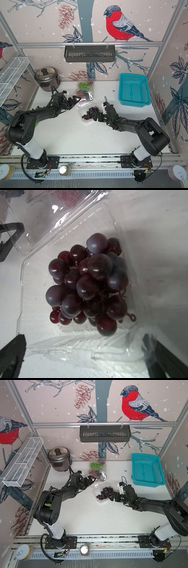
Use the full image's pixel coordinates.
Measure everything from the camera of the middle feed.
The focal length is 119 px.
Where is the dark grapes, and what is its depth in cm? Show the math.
Location: (87, 285)
Opposite edges: (79, 278), (93, 297)
Apparent span = √((93 - 79)² + (297 - 278)²) = 24 px
Actual span ≈ 2.0 cm
Distance = focal length × actual span / apparent span = 119 × 2.0 / 24 = 9.9 cm
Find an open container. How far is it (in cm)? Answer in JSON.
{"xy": [24, 284], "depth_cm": 30.4}
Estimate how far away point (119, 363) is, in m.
0.129
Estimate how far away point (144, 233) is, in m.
0.136
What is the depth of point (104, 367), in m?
0.138
